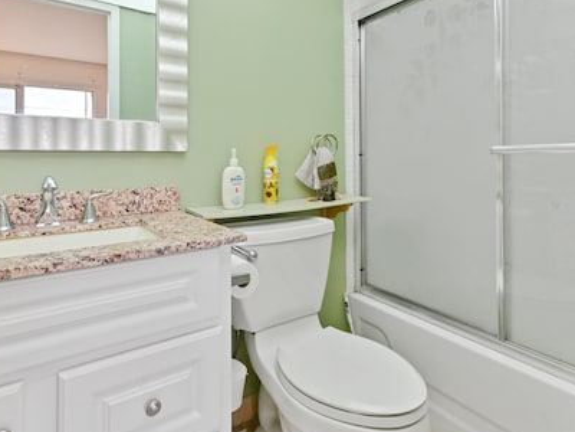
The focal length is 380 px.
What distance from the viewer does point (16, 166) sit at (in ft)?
3.70

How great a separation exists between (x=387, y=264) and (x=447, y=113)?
749 mm

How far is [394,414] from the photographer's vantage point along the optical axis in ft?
3.23

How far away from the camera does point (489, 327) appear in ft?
4.58

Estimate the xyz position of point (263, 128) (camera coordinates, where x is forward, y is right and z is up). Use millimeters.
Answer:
(1546, -94, 364)

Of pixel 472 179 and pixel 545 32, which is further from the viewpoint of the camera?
pixel 472 179

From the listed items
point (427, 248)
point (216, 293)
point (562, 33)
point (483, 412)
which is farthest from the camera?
point (427, 248)

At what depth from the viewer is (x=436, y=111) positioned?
1521 mm

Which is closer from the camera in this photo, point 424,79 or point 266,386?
point 266,386

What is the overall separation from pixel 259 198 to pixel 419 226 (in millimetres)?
708

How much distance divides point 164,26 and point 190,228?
0.75m

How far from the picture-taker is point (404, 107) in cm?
165

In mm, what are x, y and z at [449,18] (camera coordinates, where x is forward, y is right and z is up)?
(1424, 649, 792)

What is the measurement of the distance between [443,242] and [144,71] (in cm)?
131

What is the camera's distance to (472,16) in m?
1.34

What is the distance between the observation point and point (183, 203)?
1.40m

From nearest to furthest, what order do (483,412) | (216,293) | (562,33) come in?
(216,293)
(562,33)
(483,412)

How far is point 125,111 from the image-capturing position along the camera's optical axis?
1254mm

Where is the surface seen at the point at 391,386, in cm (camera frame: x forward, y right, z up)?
(110, 30, -47)

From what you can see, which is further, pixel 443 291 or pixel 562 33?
pixel 443 291

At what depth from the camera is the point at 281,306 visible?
4.60ft

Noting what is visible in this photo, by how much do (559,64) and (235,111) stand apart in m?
1.13

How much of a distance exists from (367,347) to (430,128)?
910 mm
